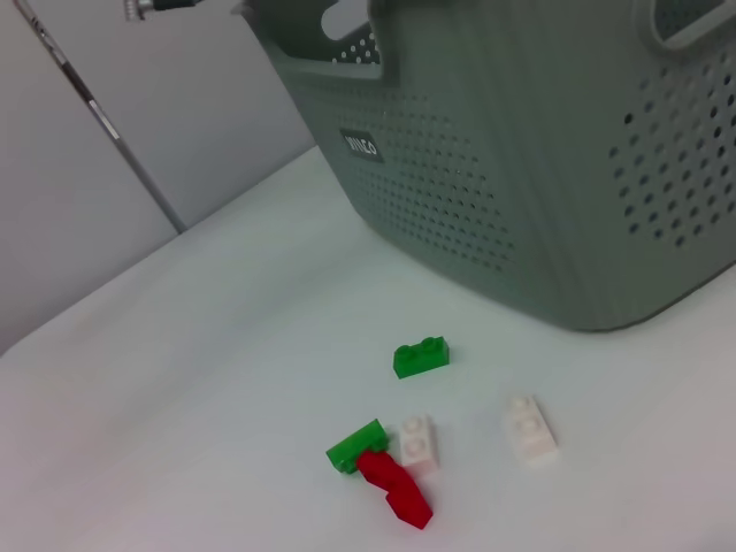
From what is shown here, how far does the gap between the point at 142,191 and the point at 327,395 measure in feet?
1.523

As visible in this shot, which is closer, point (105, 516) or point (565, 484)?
point (565, 484)

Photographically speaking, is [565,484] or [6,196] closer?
[565,484]

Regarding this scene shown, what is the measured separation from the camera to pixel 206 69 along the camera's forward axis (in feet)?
2.545

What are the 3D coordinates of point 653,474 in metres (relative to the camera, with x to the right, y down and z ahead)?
(0.113, 0.079, 0.285)

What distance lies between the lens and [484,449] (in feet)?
1.102

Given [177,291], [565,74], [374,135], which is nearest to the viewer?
[565,74]

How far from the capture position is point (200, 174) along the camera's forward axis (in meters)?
0.812

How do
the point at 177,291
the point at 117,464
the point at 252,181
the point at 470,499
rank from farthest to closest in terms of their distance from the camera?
the point at 252,181 → the point at 177,291 → the point at 117,464 → the point at 470,499

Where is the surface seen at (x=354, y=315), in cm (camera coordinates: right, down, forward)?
(-1.5, 2.6, 48.8)

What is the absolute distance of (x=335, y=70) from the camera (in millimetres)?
391

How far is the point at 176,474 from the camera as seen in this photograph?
1.426 ft

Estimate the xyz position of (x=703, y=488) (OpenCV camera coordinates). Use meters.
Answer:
(0.126, 0.081, 0.271)

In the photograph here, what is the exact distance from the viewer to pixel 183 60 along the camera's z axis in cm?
76.3

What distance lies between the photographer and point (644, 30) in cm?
27.5

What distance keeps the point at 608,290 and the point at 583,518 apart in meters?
0.109

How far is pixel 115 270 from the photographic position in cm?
80.8

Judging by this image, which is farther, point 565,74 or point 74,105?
point 74,105

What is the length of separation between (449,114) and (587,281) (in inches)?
4.06

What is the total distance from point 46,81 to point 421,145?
0.520 meters

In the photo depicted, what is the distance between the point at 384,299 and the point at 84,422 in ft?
0.846

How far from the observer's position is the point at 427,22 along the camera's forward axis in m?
0.285

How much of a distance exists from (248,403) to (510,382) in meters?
0.184
